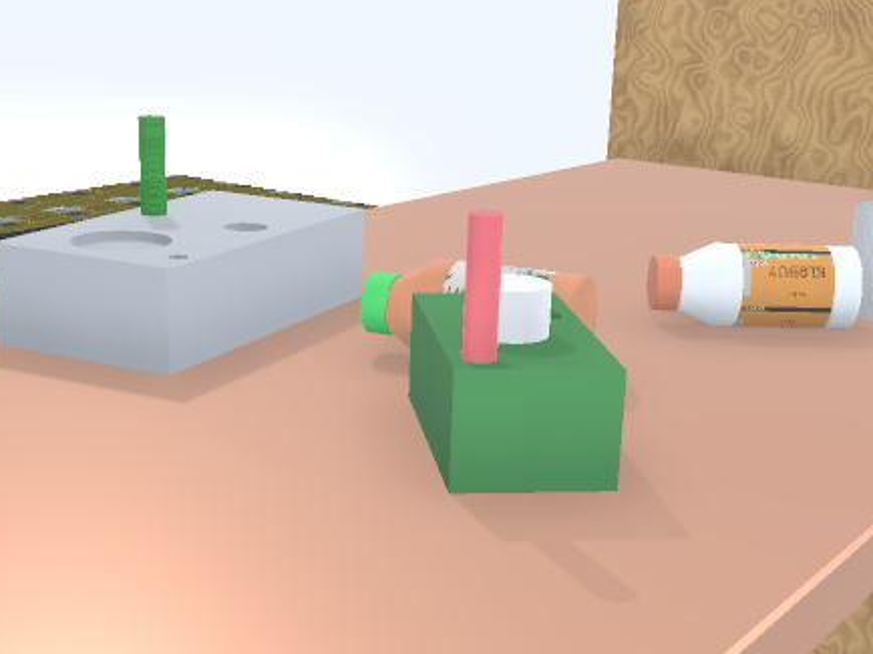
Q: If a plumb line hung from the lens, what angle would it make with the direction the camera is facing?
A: about 76 degrees
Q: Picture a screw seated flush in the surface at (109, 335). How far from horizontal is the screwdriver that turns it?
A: about 0 degrees
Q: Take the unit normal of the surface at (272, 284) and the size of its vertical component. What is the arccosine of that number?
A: about 90 degrees
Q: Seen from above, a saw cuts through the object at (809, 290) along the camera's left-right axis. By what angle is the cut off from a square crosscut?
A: about 87 degrees
